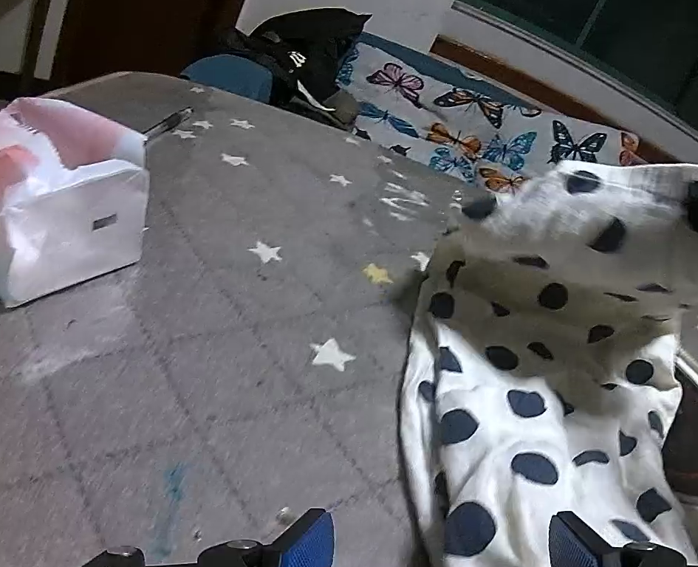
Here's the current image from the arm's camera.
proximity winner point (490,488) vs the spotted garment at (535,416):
Point (490,488).
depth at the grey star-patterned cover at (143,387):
22.6 cm.
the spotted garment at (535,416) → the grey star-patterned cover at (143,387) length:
18.7 cm.
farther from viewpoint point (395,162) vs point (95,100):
Point (395,162).
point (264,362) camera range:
26.5 cm.
